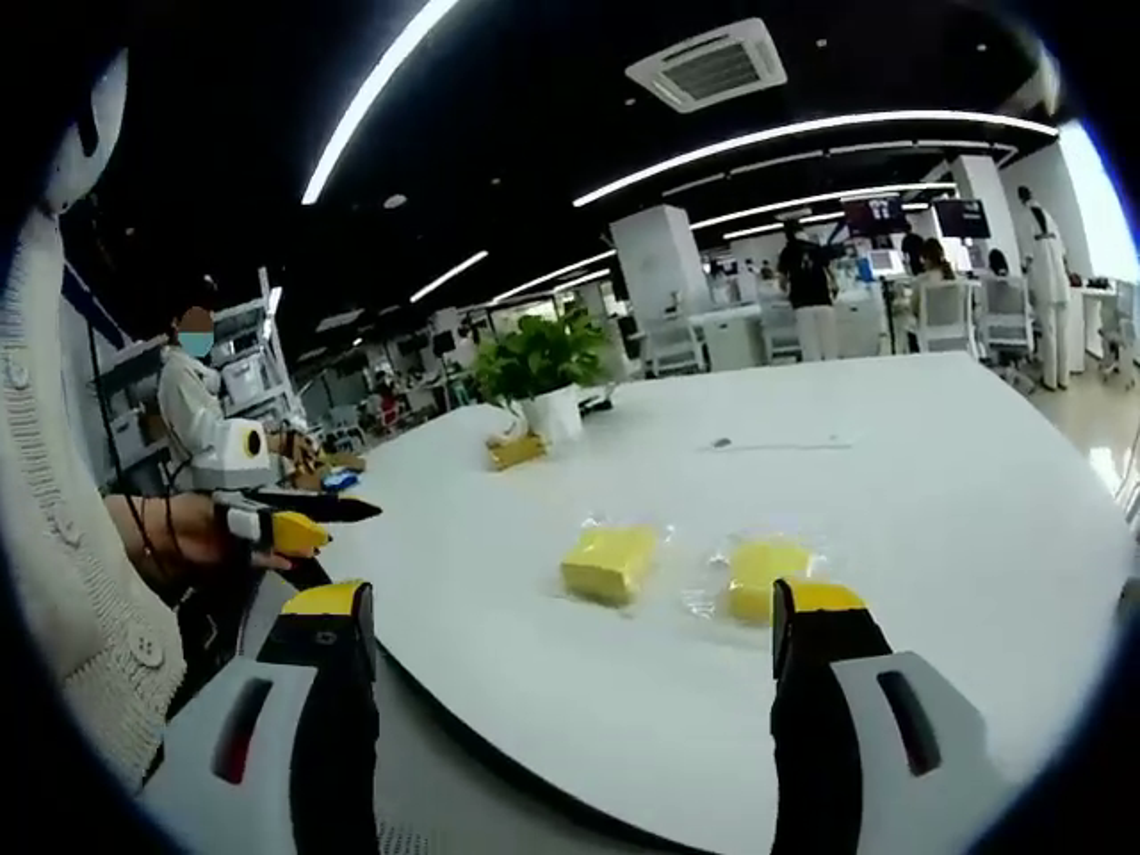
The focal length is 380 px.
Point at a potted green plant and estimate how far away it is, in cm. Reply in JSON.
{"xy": [537, 366], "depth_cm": 83.0}
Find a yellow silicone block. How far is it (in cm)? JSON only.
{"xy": [602, 569], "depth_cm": 36.5}
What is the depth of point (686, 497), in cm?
52.8
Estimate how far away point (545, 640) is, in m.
0.332
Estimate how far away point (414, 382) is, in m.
5.639
